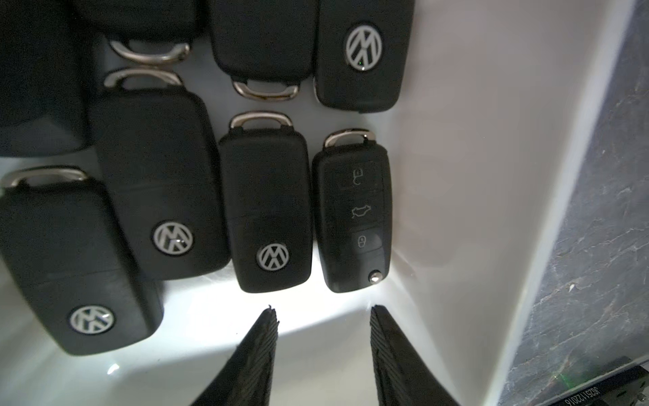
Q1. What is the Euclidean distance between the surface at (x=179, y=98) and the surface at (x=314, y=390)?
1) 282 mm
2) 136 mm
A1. 2) 136 mm

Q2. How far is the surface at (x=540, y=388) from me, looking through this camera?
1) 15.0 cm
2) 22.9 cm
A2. 2) 22.9 cm

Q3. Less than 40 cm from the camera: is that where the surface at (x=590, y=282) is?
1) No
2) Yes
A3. 2) Yes

